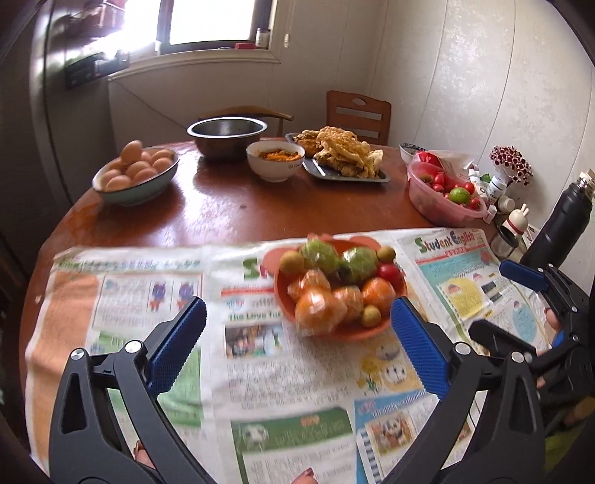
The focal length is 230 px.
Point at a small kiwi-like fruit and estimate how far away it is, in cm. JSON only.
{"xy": [292, 264], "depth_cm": 23.7}
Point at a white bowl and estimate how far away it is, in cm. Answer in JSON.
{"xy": [273, 172], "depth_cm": 40.7}
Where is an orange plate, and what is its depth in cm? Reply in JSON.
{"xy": [348, 331], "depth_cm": 21.0}
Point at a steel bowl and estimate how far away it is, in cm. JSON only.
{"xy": [222, 138], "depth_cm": 41.7}
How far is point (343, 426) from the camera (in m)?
0.151
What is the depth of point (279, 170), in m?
0.403
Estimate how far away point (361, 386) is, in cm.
18.3
